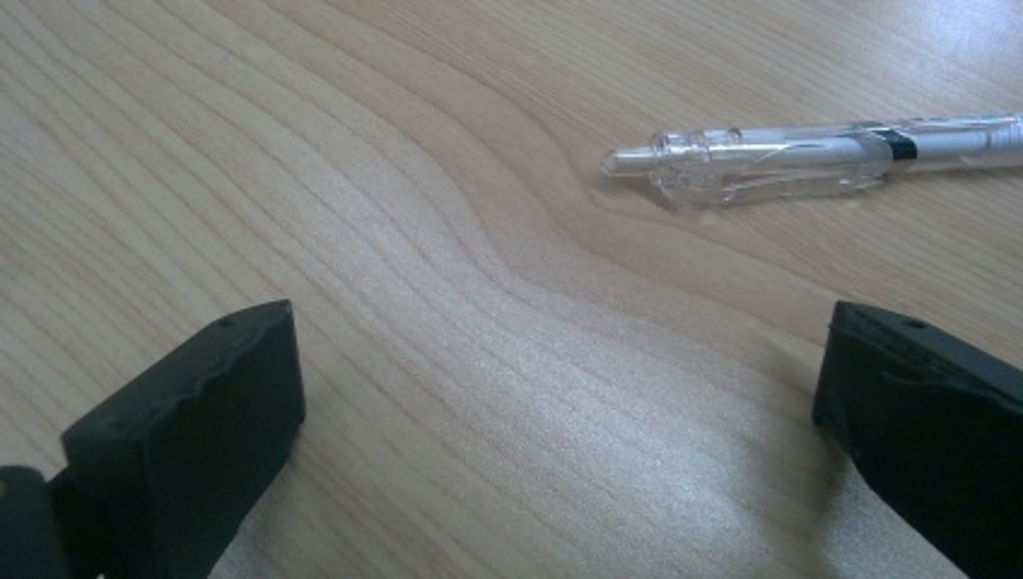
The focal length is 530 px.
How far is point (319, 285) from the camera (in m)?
0.11
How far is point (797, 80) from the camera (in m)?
0.13
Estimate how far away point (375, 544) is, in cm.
8.7
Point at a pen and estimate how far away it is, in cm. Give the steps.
Position in the image: (720, 165)
Edges: (812, 126), (815, 193)
Apparent size = √((815 - 812)² + (193 - 126)²) = 67 px
Physical size ≈ 1.5 cm
Depth = focal length · physical size / apparent size = 530 · 1.5 / 67 = 11.9 cm
